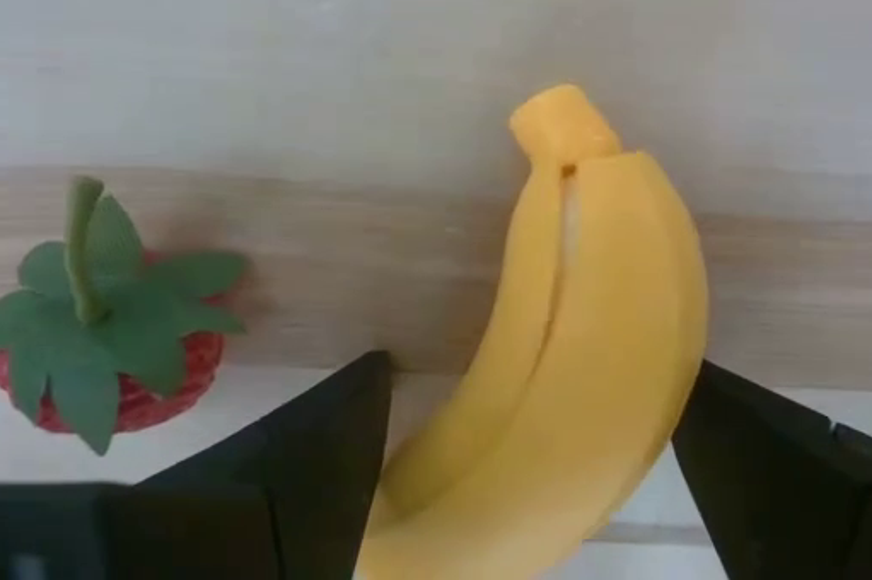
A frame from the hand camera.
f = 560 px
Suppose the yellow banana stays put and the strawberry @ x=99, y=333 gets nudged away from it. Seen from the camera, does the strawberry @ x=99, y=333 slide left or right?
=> Left.
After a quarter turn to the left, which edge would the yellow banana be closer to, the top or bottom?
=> Top.
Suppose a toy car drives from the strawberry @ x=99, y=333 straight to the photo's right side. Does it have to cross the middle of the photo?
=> Yes.
